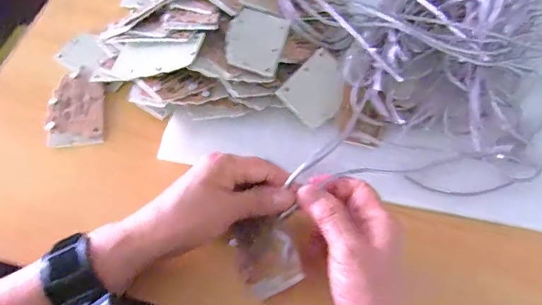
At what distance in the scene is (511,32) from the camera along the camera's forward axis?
43.8cm

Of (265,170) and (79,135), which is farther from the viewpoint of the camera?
(79,135)

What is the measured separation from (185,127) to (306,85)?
0.412ft

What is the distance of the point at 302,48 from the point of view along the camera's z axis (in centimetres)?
41.4

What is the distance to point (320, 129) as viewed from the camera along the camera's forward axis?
1.263ft

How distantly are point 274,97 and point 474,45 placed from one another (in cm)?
22.0

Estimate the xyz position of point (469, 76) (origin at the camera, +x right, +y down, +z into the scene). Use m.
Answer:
(0.203, -0.078, 0.420)

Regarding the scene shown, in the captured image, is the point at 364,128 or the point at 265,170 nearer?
the point at 265,170

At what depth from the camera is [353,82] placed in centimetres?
40.0

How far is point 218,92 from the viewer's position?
0.378 meters

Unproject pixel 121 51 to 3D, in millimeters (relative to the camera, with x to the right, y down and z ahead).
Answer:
(-151, -102, 394)

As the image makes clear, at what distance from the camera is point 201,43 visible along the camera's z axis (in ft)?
1.244

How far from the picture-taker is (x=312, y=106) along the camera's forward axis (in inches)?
15.39

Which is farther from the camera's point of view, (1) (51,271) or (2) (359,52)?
(2) (359,52)

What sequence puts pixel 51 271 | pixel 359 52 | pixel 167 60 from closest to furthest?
pixel 51 271 < pixel 167 60 < pixel 359 52

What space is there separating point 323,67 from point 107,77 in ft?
0.720

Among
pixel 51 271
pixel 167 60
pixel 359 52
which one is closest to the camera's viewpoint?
pixel 51 271

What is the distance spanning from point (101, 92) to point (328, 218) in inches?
10.58

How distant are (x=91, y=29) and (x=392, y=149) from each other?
363 mm

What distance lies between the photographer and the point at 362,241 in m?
0.281

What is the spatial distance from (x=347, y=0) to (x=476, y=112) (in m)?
0.189

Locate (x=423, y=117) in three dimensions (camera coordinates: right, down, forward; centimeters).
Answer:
(14.7, -3.4, 39.5)
